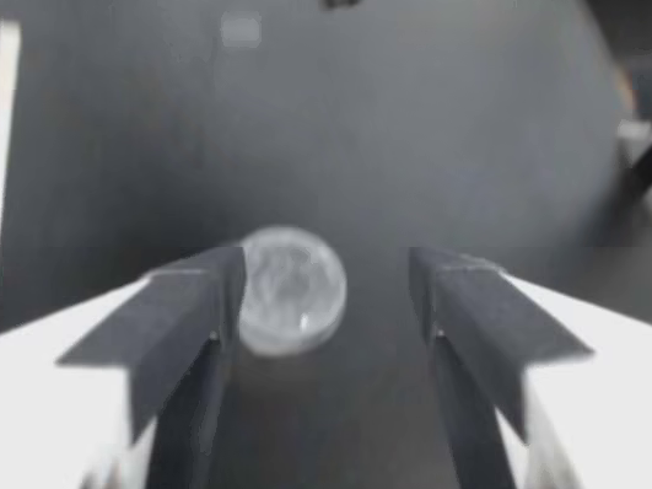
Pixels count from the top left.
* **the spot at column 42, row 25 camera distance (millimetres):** 362
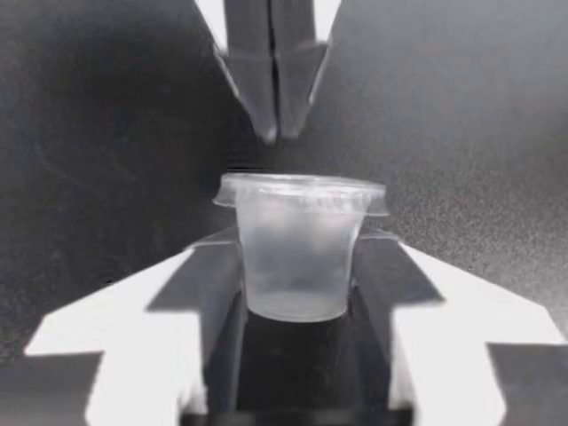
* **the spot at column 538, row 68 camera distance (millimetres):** 171
